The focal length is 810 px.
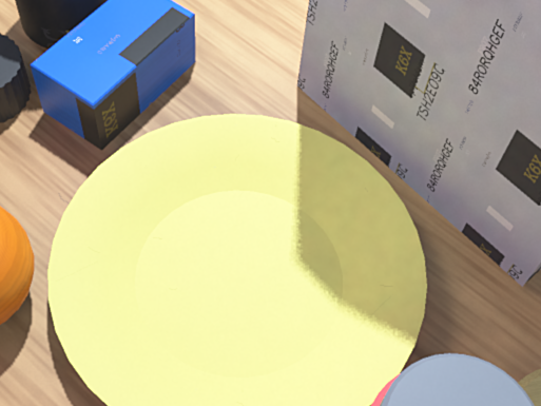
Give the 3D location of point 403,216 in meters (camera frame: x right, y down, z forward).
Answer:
(0.077, 0.008, 0.467)

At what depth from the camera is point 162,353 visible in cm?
43.2

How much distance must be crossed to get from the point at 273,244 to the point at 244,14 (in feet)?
0.613

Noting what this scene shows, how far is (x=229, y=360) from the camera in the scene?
1.421ft

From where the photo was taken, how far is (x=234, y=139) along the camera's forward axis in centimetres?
49.5

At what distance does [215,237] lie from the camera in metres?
0.472

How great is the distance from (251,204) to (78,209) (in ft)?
0.330

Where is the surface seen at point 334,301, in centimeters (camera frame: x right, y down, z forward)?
(3.6, 5.5, 45.6)

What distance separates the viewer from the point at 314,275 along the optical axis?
0.463 m

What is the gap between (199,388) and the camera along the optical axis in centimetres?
42.0

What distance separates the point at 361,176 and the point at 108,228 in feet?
0.495

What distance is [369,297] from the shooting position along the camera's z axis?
45.1 centimetres

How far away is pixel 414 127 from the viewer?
0.465 m
